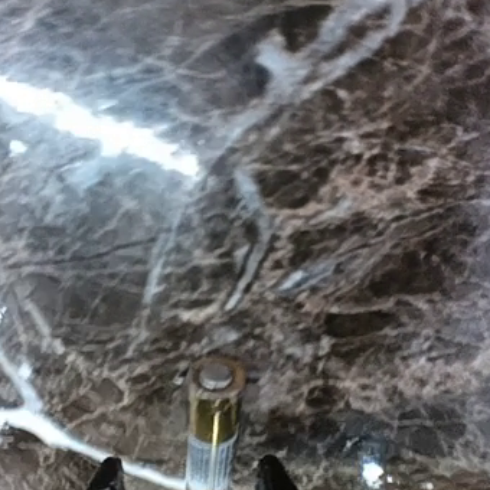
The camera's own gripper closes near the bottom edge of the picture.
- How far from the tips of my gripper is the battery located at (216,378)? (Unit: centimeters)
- Roughly 2.7 centimeters.
